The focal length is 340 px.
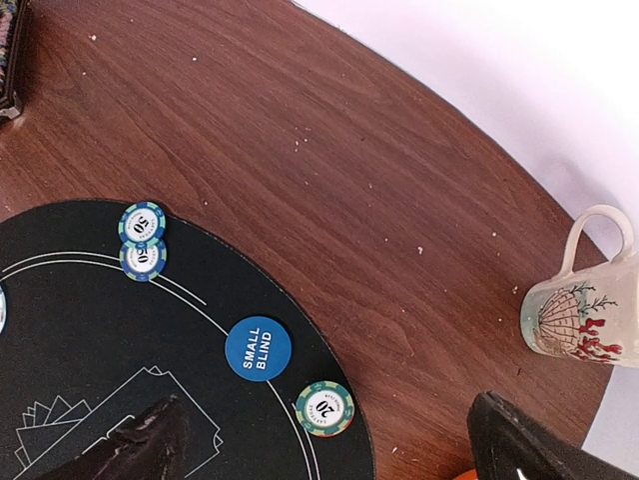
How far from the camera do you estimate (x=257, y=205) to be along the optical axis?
266 mm

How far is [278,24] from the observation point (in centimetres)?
31.4

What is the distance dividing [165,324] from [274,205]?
126 millimetres

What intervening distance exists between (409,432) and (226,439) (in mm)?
149

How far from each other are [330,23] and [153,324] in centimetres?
35.0

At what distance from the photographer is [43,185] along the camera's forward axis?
0.232 m

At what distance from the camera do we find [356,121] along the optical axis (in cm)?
30.1

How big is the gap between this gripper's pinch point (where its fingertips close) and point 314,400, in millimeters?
133

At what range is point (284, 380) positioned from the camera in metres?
0.236

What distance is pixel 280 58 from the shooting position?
30.3cm

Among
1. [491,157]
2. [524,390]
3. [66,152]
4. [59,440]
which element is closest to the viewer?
[59,440]

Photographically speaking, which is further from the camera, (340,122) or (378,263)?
(340,122)

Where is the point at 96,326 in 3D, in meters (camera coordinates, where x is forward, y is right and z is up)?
(0.217, -0.177, -0.070)

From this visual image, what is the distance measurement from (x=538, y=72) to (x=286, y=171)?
24.9 centimetres

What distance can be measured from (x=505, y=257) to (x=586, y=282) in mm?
93

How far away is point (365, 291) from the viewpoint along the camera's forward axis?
0.874 ft

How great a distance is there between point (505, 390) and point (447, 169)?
8.73 inches

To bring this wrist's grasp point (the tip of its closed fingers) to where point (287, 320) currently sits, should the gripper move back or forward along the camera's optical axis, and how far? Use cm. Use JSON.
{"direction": "forward", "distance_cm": 15.5}

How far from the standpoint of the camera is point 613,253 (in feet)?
1.062

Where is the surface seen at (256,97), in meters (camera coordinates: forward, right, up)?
(0.288, -0.062, 0.127)

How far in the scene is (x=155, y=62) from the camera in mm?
279

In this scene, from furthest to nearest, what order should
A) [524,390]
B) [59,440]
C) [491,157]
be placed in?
[491,157] > [524,390] > [59,440]

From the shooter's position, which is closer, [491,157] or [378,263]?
[378,263]

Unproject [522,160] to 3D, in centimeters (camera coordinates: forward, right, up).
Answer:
(33.0, 22.3, 8.6)

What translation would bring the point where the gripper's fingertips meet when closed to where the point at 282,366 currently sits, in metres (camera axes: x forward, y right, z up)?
(0.143, -0.032, -0.040)

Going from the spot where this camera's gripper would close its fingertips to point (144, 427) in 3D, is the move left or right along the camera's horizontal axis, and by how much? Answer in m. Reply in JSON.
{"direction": "left", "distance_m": 0.048}
